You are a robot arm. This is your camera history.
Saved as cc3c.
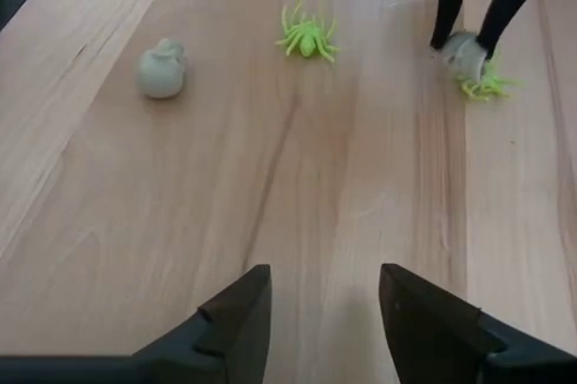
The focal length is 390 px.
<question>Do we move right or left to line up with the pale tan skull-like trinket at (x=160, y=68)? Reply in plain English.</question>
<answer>Left, I think.</answer>
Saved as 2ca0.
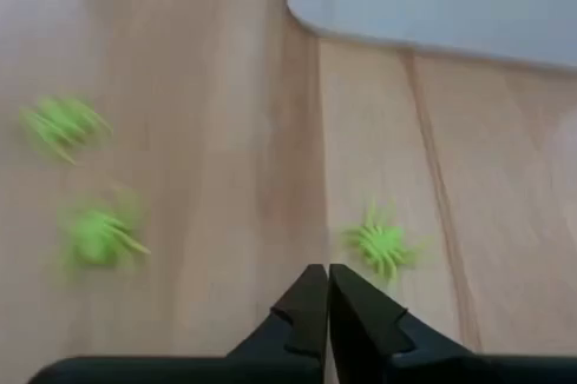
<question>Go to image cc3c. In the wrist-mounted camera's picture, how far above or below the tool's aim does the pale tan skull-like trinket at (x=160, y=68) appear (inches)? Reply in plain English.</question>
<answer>Moving 2.2 inches up aligns it.</answer>
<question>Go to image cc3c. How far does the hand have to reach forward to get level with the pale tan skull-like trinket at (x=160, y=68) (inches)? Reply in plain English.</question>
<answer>About 1.9 inches along the axis.</answer>
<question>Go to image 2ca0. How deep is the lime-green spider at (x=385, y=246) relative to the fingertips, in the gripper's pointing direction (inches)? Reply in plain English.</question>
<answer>That'd be 0.9 inches.</answer>
